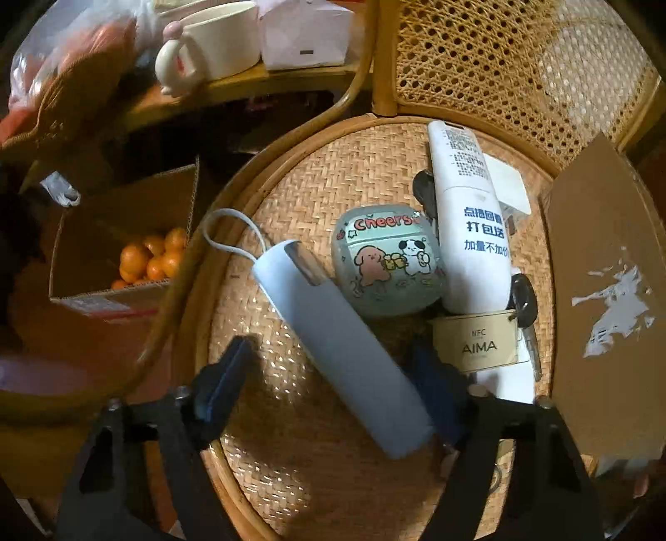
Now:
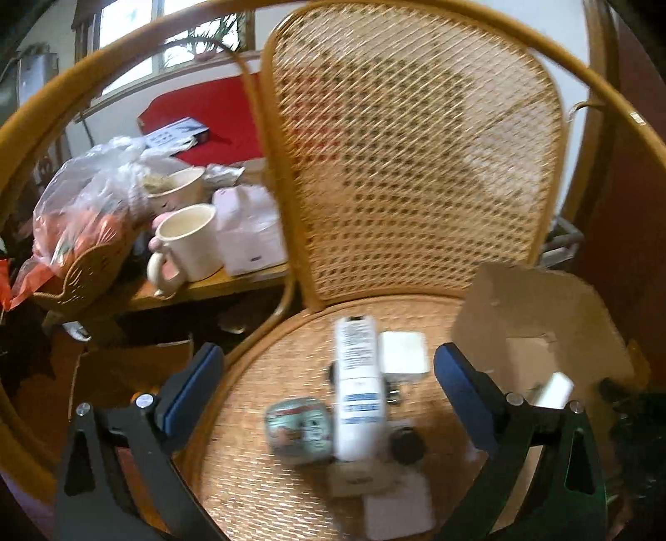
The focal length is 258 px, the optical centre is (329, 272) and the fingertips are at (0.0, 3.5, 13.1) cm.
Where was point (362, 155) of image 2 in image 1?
out of view
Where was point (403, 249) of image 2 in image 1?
[500, 79]
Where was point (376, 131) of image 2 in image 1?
out of view
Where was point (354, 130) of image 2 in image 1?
out of view
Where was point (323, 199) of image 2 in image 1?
out of view
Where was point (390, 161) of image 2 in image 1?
out of view
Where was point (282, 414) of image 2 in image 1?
[366, 226]
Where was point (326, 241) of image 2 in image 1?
[421, 33]
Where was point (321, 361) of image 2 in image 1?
[402, 169]
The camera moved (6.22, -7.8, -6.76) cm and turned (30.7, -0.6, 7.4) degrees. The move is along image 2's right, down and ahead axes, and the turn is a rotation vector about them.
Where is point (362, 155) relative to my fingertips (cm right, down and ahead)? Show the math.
Match in image 1: out of view, so can't triangulate
Depth ≈ 24.7 cm
Right of the camera ≈ 3.5 cm
Down from the camera ≈ -12.2 cm
From the fingertips = (right, down, depth) − fingertips = (3.5, -12.2, 24.7) − (0.0, 3.5, 13.1) = (3.5, -15.7, 11.6) cm
If I closed now, would that point be between the fingertips? no
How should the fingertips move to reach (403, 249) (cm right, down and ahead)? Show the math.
Match in image 1: (500, 79)
Lens distortion: too large to triangulate
Depth ≈ 30.8 cm
Right of the camera ≈ 9.2 cm
Down from the camera ≈ -2.8 cm
From the fingertips = (right, down, depth) − fingertips = (9.2, -2.8, 30.8) − (0.0, 3.5, 13.1) = (9.2, -6.3, 17.7) cm
If I closed now, would that point be between the fingertips? no
